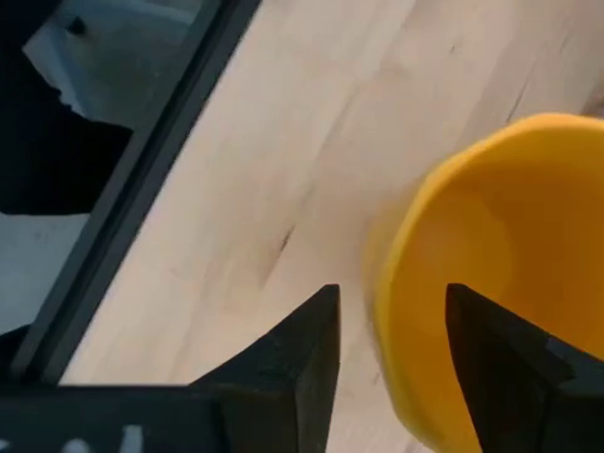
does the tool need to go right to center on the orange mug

yes

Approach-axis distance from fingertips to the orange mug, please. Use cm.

The approach depth from the fingertips to the orange mug is about 3.2cm.

